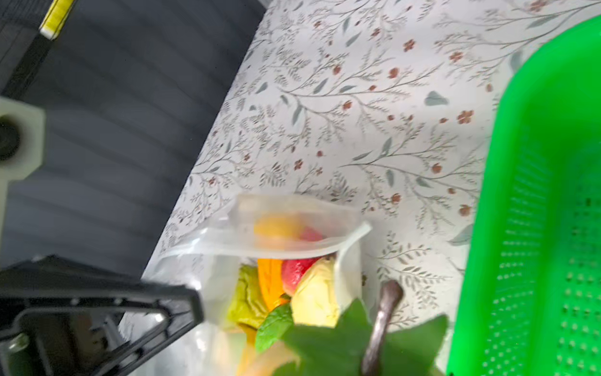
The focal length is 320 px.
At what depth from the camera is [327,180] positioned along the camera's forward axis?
432mm

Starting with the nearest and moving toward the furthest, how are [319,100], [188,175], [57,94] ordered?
1. [319,100]
2. [57,94]
3. [188,175]

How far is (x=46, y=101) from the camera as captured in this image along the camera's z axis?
1.913ft

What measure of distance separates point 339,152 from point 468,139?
0.551 feet

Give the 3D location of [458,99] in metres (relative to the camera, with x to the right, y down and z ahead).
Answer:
(0.177, -0.092, 0.347)

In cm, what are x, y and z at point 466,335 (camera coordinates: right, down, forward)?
(9.9, 8.2, 17.5)

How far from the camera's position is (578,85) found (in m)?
0.209

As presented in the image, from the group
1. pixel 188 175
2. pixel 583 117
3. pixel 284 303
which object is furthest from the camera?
pixel 188 175

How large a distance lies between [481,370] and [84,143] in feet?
2.212

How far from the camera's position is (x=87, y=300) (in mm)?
150

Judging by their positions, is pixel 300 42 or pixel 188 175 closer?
pixel 300 42

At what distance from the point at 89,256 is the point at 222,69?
43.4 cm

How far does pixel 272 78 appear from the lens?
61.5cm

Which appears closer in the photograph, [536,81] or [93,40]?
[536,81]

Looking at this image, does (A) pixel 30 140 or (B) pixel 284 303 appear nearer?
(A) pixel 30 140

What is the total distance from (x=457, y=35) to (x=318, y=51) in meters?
0.236

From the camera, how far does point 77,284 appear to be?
0.150 meters

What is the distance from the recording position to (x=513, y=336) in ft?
0.650

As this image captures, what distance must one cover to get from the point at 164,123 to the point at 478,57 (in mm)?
579

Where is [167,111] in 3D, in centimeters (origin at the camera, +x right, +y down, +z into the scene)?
(-25.5, -13.9, 69.7)

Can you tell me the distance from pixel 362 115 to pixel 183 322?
344mm

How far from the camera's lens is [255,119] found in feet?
1.970

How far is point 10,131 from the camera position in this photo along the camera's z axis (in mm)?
165
